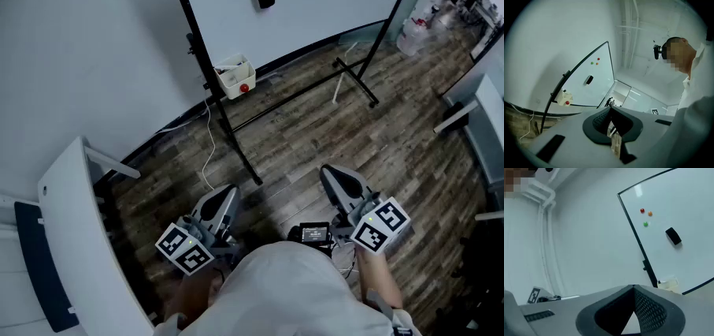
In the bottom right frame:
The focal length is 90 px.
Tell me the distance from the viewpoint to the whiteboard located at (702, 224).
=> 34.5 cm
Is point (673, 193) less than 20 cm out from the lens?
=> nope
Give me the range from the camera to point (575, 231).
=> 160.9 cm
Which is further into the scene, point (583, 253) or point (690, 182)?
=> point (583, 253)
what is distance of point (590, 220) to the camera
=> 142.5 cm
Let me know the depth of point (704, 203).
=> 31.7 cm
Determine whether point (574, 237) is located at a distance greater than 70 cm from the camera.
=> yep
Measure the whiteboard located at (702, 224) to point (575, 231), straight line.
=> 174.2 cm
